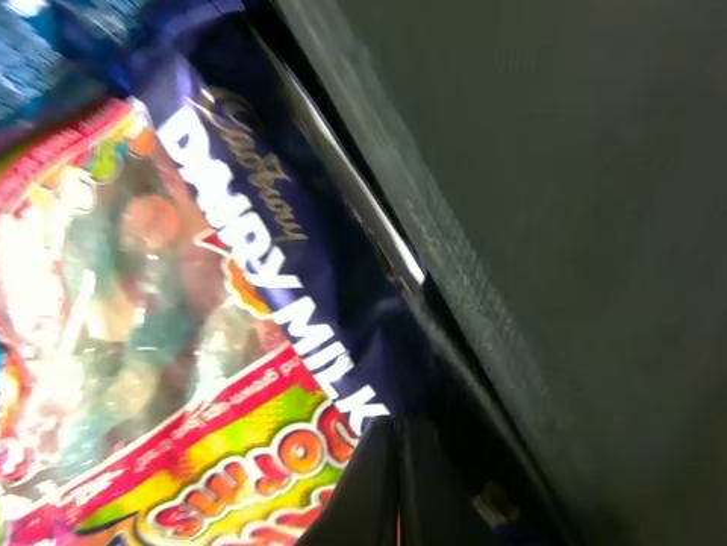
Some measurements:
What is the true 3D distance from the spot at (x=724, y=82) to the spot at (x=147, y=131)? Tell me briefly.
Roughly 138 mm.
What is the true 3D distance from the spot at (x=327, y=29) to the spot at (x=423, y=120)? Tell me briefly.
Roughly 30 mm.
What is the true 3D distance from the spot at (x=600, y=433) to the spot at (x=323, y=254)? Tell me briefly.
Roughly 82 mm.
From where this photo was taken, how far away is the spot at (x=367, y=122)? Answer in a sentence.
Its depth is about 115 mm.
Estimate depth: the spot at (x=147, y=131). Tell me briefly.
About 113 mm.
